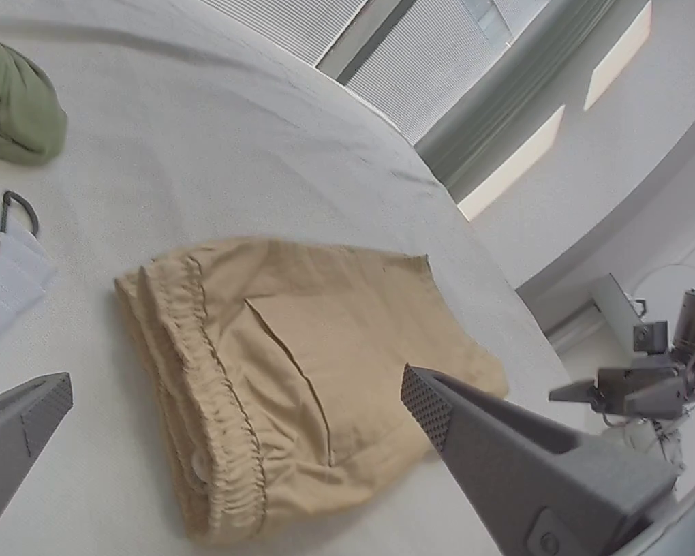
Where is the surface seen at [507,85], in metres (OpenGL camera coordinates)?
(0.921, 0.956, -1.727)

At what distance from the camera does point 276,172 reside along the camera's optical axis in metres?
0.432

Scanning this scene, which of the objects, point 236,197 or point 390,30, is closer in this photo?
point 236,197

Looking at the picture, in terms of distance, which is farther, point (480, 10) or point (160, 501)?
point (480, 10)

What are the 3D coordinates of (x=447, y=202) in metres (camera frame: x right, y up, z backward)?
(0.355, 0.252, -1.250)

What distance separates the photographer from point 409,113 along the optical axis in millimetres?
1733

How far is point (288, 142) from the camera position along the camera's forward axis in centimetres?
52.0

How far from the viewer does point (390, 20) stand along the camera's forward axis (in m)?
1.225

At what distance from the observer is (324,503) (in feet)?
0.608

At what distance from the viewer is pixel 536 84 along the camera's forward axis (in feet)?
5.922

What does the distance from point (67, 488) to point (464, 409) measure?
16.6 centimetres

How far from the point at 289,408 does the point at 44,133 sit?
0.244 meters

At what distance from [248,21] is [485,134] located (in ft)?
4.874

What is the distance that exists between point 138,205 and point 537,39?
2105 millimetres

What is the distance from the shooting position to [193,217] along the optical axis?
275 millimetres

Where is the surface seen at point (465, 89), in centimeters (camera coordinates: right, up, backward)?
(69.2, 96.7, -178.2)

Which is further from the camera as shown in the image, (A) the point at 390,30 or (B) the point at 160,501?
(A) the point at 390,30

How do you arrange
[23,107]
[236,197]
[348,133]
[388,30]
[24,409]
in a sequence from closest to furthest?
[24,409] < [23,107] < [236,197] < [348,133] < [388,30]

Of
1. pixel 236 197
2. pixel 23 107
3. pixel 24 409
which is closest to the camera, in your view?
pixel 24 409

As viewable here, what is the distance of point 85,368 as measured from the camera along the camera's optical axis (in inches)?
6.06

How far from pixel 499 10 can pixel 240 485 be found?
2025 millimetres

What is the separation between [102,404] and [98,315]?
53 millimetres

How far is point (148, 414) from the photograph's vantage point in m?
0.171
